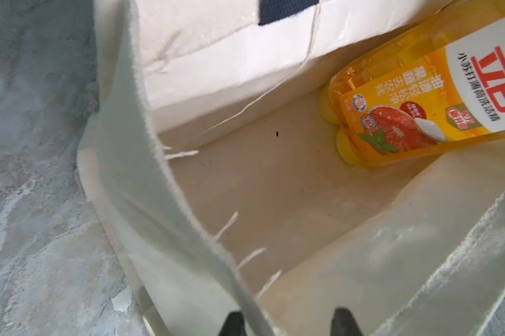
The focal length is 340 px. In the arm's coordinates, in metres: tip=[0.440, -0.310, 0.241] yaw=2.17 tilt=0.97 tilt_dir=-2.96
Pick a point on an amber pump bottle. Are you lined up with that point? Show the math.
Amber pump bottle: pixel (461, 71)
Going straight down, the gripper lands at: (143, 291)
Gap right in the picture ≈ 0.143 m
Gap up in the picture ≈ 0.128 m
Picture right, in the arm's axes = (cos(yaw), sin(yaw)) = (cos(2.17), sin(2.17)) = (-0.564, 0.826)
Picture up, in the arm's axes = (-sin(yaw), cos(yaw)) = (-0.826, -0.564)
Move = gap right * picture right + gap up * picture up = 0.143 * (-0.564, 0.826) + 0.128 * (-0.826, -0.564) = (-0.186, 0.046) m
Target = tip + move = (0.440, -0.310) + (-0.186, 0.046) = (0.254, -0.264) m
Distance to move = sqrt((-0.186)^2 + 0.046^2) = 0.192 m
Lined up (within 0.02 m)? 0.192 >= 0.02, so no
